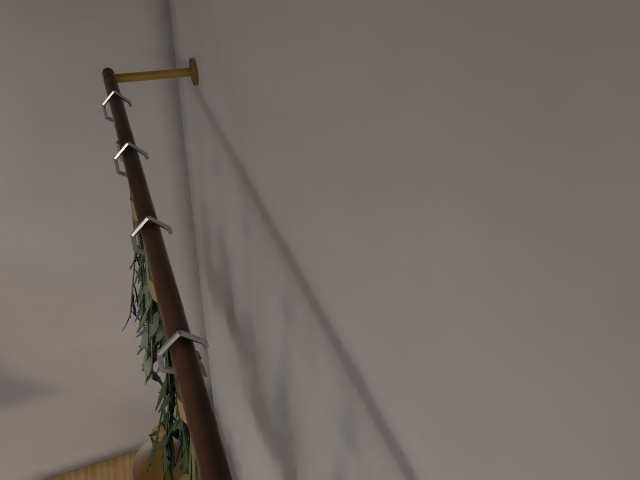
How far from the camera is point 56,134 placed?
2.793 feet

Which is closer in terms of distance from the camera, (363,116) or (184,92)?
(363,116)

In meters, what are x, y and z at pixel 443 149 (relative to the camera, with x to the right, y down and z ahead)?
(0.052, -0.038, 0.218)

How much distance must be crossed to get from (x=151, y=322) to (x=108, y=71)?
12.78 inches

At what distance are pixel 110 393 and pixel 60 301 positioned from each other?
0.33 metres

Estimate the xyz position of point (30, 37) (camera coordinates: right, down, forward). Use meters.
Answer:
(-0.419, -0.293, 0.755)

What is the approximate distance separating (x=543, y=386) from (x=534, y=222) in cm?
6.1

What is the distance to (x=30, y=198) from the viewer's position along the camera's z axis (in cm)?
89.9

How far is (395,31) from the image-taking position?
23.4cm

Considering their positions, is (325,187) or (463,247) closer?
(463,247)

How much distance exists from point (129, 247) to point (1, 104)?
0.34 m

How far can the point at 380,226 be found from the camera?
11.25 inches

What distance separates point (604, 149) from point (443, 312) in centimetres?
11.5

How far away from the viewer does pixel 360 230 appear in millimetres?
311

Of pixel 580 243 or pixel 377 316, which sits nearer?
pixel 580 243

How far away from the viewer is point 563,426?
0.18 m

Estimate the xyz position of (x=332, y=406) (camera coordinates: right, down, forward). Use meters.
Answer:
(0.010, 0.138, 0.432)

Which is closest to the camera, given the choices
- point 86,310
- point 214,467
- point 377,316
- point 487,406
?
point 487,406

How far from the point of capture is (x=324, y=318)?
0.41 meters

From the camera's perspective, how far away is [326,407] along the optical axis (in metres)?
0.45

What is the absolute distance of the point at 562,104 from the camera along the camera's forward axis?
157 millimetres

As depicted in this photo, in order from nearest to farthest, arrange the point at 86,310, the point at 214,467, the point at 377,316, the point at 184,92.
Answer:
the point at 214,467 → the point at 377,316 → the point at 184,92 → the point at 86,310

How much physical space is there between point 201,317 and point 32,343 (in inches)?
13.84
